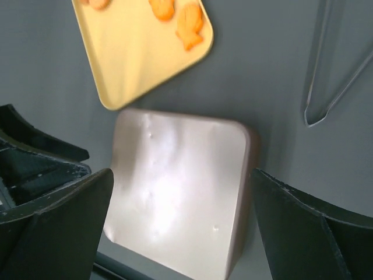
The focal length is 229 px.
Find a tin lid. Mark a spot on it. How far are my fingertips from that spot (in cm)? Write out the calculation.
Where the fingertips would meet: pixel (180, 172), depth ≈ 14.9 cm
Tin lid: pixel (180, 192), depth ≈ 26.3 cm
Forward = object depth − fingertip depth = 26.3 − 14.9 = 11.4 cm
Right of the fingertips ≈ -0.3 cm
Down from the fingertips ≈ 3.8 cm
Straight-line distance = √(forward² + right² + down²) = √(11.4² + (-0.3)² + 3.8²) = 12.0 cm
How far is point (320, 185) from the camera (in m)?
0.257
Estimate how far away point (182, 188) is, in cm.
26.3
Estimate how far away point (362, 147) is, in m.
0.240
